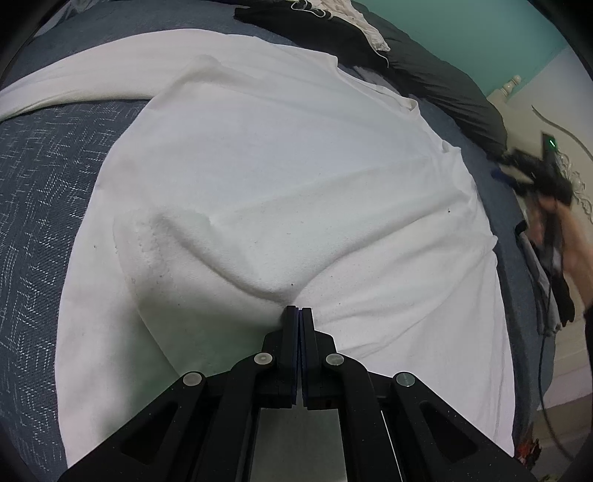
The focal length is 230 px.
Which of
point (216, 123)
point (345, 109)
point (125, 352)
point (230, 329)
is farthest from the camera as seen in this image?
point (345, 109)

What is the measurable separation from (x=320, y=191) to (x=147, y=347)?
120 millimetres

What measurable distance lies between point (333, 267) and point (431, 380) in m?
0.120

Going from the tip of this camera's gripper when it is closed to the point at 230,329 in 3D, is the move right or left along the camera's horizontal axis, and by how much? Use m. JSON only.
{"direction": "left", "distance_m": 0.027}

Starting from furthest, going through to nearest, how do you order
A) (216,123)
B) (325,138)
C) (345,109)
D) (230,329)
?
(345,109) > (325,138) > (216,123) > (230,329)

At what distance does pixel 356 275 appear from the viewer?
125 millimetres

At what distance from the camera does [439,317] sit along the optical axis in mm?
154

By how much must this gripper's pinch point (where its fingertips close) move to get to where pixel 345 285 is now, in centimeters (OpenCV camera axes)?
(2.7, -1.7, -1.0)

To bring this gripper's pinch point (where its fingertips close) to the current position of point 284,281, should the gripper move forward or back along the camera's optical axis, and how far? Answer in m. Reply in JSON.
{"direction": "back", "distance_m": 0.029}

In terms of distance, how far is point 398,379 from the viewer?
0.060 meters

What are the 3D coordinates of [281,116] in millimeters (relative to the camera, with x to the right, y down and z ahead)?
(-11, -95, 140)

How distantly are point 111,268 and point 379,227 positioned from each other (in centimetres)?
15.1

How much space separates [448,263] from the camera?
0.180 m

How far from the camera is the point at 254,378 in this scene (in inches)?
2.44

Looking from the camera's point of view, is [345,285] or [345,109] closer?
[345,285]

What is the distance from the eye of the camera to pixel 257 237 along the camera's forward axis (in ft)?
0.343

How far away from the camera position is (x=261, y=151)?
123 mm

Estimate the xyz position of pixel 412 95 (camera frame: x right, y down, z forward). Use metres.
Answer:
(0.337, -0.459, 0.488)

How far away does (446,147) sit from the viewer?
0.328 metres

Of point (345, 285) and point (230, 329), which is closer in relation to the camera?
point (230, 329)

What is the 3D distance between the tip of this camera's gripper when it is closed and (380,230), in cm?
7.5

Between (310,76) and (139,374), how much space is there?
0.930ft

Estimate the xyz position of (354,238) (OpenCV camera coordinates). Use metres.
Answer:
(0.033, -0.008, 0.129)

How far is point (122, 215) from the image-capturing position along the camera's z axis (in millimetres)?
76

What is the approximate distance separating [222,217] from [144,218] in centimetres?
3.6

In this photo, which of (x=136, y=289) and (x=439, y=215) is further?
(x=439, y=215)

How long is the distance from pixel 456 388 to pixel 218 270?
212mm
